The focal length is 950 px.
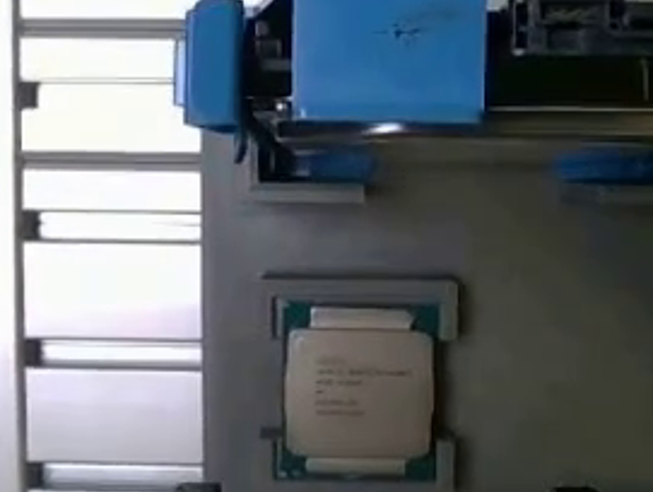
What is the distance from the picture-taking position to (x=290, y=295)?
10.60 inches

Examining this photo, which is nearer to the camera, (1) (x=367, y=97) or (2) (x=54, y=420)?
(1) (x=367, y=97)

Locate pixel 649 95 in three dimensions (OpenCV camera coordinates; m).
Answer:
(0.044, -0.020, 0.129)

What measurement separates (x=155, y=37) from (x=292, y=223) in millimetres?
68

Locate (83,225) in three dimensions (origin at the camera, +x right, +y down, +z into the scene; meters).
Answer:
(-0.074, -0.006, 0.286)

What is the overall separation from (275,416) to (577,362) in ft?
0.29

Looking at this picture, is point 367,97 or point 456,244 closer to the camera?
point 367,97

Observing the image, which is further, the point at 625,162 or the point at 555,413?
the point at 555,413

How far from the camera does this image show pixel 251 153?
233 mm

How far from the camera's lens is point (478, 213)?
276 mm

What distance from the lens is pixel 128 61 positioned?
10.97 inches

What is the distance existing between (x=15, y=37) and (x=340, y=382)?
0.14m

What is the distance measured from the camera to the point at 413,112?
0.12 meters

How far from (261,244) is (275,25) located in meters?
0.14

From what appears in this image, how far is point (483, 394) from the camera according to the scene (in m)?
0.28

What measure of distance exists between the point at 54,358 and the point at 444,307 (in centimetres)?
12.0

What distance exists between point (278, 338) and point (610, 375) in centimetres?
9.8

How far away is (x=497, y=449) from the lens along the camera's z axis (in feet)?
0.93

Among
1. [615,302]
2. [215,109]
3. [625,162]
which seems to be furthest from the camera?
[615,302]

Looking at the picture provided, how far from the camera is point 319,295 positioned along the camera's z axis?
0.883 ft

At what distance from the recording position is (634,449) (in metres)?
0.28

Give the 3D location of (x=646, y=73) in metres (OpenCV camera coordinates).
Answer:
(0.043, -0.023, 0.128)

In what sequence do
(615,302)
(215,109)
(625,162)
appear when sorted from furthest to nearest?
(615,302)
(625,162)
(215,109)
